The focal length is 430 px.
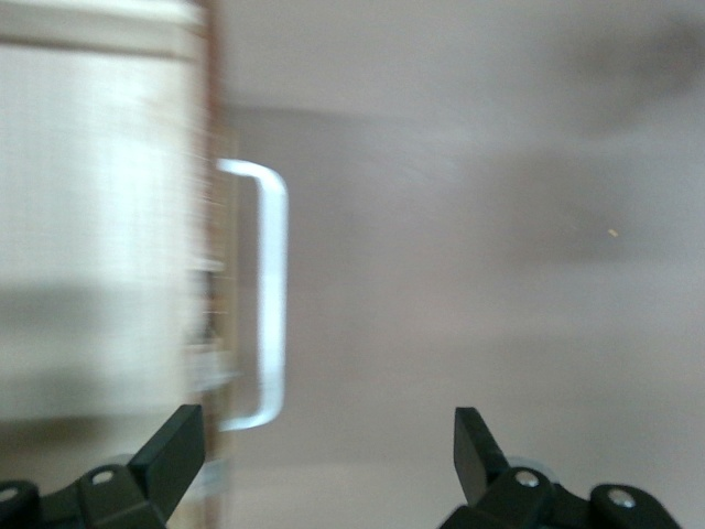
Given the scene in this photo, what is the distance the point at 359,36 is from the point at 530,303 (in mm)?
314

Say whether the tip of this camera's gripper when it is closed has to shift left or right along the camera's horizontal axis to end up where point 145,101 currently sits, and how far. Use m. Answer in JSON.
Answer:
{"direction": "left", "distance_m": 0.123}

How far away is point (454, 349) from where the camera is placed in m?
0.442

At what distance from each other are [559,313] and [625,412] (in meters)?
0.147

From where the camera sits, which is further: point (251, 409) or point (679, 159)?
point (679, 159)

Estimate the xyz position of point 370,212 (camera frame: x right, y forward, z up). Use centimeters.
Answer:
(1.4, 41.4, 5.5)

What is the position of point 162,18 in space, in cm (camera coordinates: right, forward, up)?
(-12.0, 26.2, 15.6)

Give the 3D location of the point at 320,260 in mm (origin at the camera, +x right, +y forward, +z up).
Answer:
(-35, 413, 8)

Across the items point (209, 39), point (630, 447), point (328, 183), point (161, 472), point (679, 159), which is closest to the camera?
point (161, 472)

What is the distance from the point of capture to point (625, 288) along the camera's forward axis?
1.509ft

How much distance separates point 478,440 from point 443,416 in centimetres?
34.3

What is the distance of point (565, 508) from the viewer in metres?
0.101

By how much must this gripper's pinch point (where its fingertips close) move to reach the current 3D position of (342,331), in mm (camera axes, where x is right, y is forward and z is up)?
(-3, 259, 1)

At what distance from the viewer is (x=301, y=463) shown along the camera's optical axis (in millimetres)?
433

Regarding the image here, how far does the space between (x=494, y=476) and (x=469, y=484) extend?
0.021m

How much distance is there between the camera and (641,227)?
0.455 meters

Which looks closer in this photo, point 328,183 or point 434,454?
point 328,183

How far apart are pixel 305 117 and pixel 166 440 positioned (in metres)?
0.333

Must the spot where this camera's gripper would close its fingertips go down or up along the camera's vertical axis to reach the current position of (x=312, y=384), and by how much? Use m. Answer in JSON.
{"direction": "down", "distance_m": 0.052}

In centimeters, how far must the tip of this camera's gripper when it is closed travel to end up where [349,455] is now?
30.4

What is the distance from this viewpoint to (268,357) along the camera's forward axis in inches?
16.39

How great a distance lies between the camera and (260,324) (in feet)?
1.351

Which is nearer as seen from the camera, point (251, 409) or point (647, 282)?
point (251, 409)

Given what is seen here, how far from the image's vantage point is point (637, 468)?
1.601 feet

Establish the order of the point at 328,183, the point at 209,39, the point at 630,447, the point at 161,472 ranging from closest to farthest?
1. the point at 161,472
2. the point at 209,39
3. the point at 328,183
4. the point at 630,447

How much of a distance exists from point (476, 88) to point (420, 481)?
40.7 cm

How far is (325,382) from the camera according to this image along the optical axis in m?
0.427
